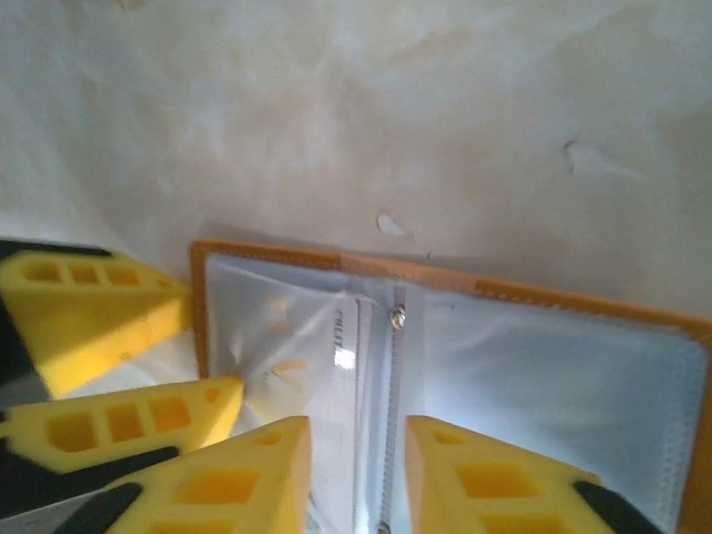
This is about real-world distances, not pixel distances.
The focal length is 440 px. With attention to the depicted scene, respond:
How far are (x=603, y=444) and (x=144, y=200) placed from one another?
0.18 meters

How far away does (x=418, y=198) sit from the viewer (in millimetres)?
118

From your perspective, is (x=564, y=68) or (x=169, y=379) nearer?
(x=564, y=68)

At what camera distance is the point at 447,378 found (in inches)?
4.81

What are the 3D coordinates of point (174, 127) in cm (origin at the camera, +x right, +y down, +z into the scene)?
(-6.7, -5.3, 16.0)

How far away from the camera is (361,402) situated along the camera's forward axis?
0.436 ft

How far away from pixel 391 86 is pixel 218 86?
64 mm

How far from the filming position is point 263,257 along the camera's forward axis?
0.478 ft

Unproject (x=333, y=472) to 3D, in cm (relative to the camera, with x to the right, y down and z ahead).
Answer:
(-0.8, 7.0, 15.1)

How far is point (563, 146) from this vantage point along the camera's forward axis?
9.8cm

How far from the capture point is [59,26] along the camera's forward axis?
18.3 centimetres

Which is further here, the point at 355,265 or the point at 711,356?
the point at 355,265

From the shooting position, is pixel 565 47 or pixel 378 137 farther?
pixel 378 137

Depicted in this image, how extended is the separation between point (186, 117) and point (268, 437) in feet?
0.40

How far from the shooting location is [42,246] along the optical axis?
14.4cm

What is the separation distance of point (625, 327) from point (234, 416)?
0.11m

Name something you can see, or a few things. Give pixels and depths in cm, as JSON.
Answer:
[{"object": "pale credit card", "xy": [343, 335], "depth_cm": 13.1}]

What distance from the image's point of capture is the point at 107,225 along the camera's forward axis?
7.58 inches
